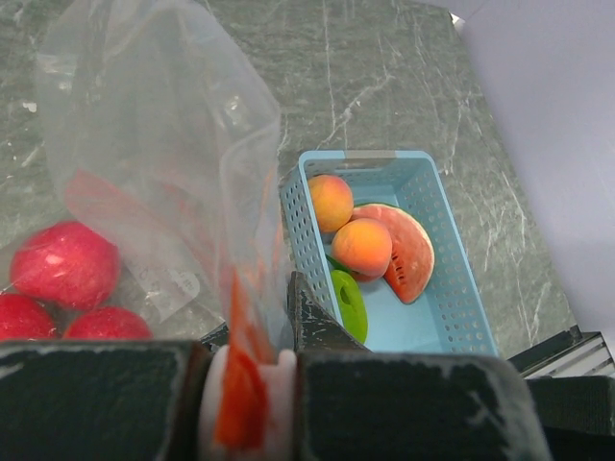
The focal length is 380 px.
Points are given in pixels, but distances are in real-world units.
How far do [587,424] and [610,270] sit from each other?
2.242 feet

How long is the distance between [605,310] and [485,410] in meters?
0.852

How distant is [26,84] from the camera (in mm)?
396

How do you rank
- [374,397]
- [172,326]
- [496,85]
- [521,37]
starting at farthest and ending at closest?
1. [496,85]
2. [521,37]
3. [172,326]
4. [374,397]

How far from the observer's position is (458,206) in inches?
25.08

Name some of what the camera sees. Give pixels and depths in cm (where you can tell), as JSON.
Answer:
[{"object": "orange ball", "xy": [362, 246], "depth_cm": 43.6}, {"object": "tray", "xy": [370, 157], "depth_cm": 46.4}, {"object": "zipper", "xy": [241, 404]}, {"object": "bag", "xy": [155, 144]}]

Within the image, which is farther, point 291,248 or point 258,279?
point 291,248

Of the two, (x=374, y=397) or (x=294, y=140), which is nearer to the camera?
(x=374, y=397)

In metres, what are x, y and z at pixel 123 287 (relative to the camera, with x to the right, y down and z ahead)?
(-0.185, 0.055, 0.377)

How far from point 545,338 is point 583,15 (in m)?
0.566

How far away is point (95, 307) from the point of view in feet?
1.073

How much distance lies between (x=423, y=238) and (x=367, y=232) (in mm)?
91

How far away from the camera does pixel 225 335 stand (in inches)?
3.35

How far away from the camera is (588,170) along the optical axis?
2.211 feet

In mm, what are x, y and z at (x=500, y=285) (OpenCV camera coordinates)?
(322, 88, 622)

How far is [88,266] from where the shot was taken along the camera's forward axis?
308 mm

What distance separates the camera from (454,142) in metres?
0.685

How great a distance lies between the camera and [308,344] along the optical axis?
80 millimetres
